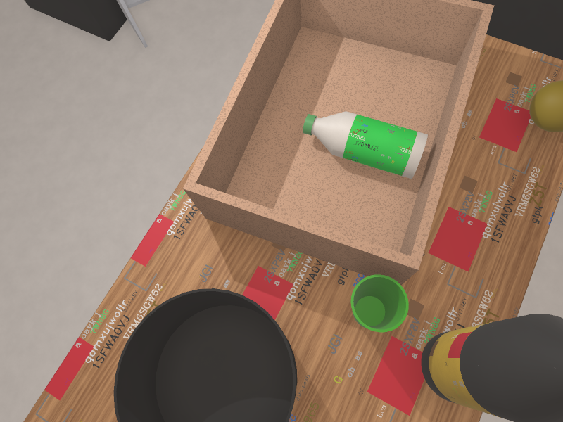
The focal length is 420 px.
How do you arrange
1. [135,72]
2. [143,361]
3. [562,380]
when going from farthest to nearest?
[135,72]
[143,361]
[562,380]

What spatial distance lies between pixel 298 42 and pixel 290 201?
0.982 feet

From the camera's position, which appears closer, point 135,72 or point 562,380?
point 562,380

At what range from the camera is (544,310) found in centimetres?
136.0

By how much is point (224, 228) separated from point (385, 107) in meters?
0.324

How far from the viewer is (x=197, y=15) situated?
189.1 centimetres

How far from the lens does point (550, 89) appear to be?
0.596 metres

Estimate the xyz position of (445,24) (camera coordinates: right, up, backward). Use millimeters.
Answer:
(246, 281, -628)

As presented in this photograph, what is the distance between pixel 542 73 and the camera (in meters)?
0.679

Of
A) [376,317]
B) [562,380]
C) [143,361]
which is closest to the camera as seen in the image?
[562,380]

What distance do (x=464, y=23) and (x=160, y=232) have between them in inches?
21.66

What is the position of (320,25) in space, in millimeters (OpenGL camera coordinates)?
(68, 322, -724)

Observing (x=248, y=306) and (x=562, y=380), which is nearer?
(x=562, y=380)

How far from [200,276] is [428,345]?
32.5cm

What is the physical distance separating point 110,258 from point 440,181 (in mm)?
1334

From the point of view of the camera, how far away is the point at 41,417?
22.06 inches

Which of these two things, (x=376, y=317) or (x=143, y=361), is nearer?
(x=143, y=361)

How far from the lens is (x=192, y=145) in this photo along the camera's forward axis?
1666 mm

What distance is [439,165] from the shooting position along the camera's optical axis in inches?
20.07

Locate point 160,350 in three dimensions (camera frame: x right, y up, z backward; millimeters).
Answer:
(-164, -189, -564)

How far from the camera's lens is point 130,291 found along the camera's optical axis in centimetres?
60.9

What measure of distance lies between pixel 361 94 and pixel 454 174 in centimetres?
19.6

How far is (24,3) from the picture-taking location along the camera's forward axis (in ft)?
6.551
